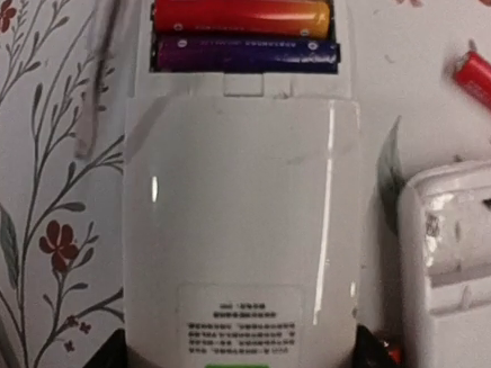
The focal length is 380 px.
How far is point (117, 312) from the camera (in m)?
0.10
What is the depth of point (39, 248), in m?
0.11
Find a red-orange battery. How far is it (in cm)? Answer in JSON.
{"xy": [476, 75], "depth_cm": 8.9}
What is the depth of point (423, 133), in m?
0.10
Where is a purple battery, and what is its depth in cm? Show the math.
Position in the image: (178, 53)
Endpoints: (156, 53), (338, 58)
Apparent size = sqrt((338 - 156)^2 + (58 - 53)^2) = 182 px
Actual size ≈ 4.3 cm
Depth = focal length * actual size / apparent size = 380 * 4.3 / 182 = 9.0 cm
